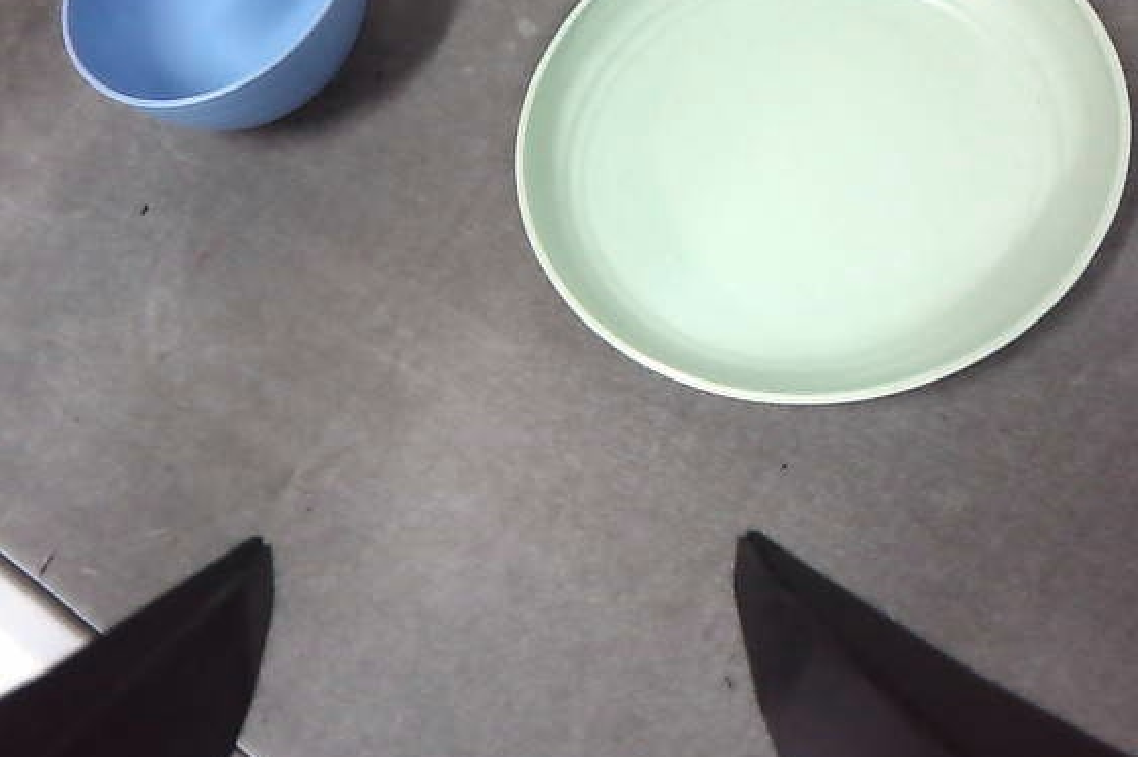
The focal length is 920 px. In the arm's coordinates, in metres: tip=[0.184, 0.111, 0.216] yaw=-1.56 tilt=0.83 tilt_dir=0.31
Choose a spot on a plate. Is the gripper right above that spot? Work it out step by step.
Plate: at (823, 135)
Spot straight below the gripper: (690, 673)
Gap right in the picture ≈ 0.065 m
Gap up in the picture ≈ 0.185 m
Picture right, in the arm's axes = (cos(yaw), sin(yaw)) = (cos(-1.56), sin(-1.56)) = (0.011, -1.000)
Picture up, in the arm's axes = (-sin(yaw), cos(yaw)) = (1.000, 0.011)
Move = gap right · picture right + gap up · picture up = 0.065 · (0.011, -1.000) + 0.185 · (1.000, 0.011) = (0.186, -0.063) m
Target = tip + move = (0.184, 0.111) + (0.186, -0.063) = (0.370, 0.048) m
Length of the move = √(0.186² + (-0.063)²) = 0.196 m
Lined up (within 0.02 m)? 0.196 ≥ 0.02, so no
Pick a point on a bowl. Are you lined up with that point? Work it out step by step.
Bowl: at (222, 13)
Spot straight below the gripper: (690, 673)
Gap right in the picture ≈ -0.190 m
Gap up in the picture ≈ 0.294 m
Picture right, in the arm's axes = (cos(yaw), sin(yaw)) = (cos(-1.56), sin(-1.56)) = (0.011, -1.000)
Picture up, in the arm's axes = (-sin(yaw), cos(yaw)) = (1.000, 0.011)
Move = gap right · picture right + gap up · picture up = -0.190 · (0.011, -1.000) + 0.294 · (1.000, 0.011) = (0.292, 0.193) m
Target = tip + move = (0.184, 0.111) + (0.292, 0.193) = (0.476, 0.304) m
Length of the move = √(0.292² + 0.193²) = 0.350 m
Lined up (within 0.02 m)? 0.350 ≥ 0.02, so no
